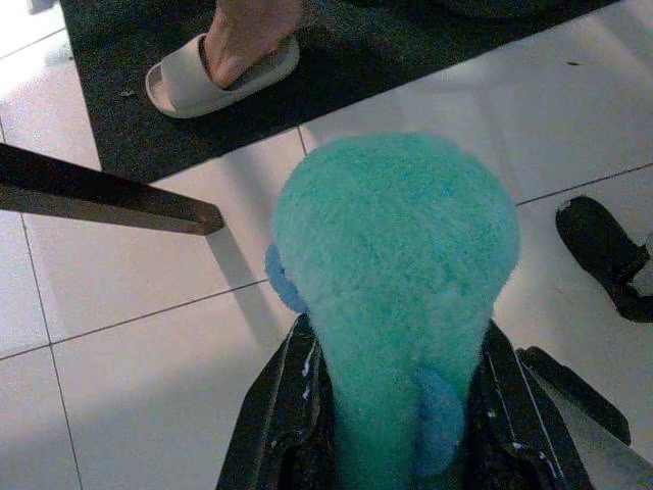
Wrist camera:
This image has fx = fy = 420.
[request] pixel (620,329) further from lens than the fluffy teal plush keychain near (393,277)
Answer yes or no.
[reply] Yes
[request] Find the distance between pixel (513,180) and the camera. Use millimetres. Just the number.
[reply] 610
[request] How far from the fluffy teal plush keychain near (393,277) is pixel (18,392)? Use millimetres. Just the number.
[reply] 976
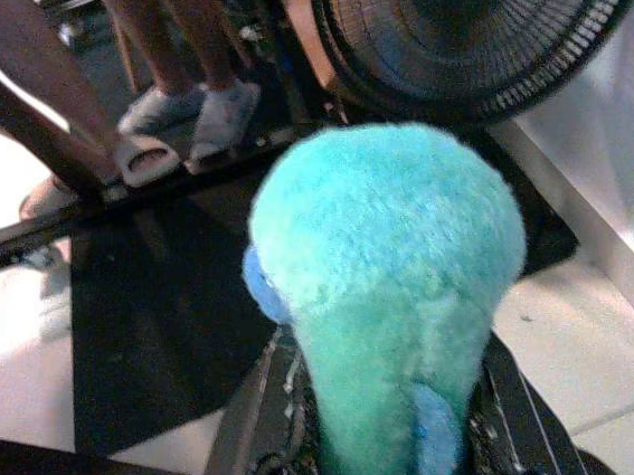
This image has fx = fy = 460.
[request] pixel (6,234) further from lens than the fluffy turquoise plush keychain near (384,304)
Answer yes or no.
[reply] Yes
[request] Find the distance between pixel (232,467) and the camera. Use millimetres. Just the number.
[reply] 67
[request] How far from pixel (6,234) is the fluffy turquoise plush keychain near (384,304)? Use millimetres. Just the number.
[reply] 1105
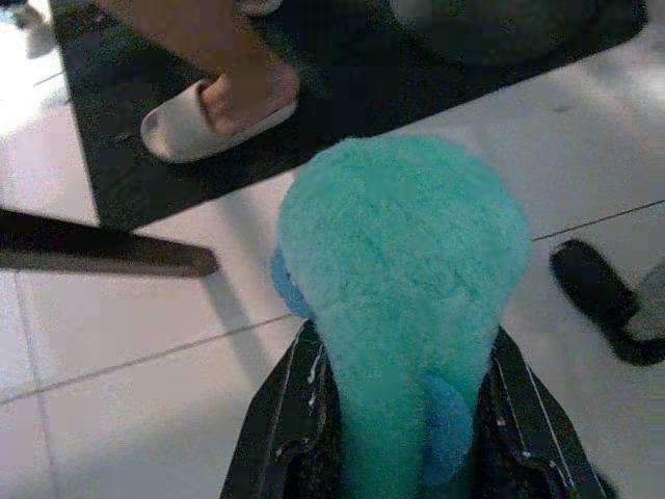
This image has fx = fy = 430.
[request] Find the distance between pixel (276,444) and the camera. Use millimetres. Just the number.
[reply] 65
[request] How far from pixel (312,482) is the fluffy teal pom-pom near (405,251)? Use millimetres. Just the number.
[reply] 42
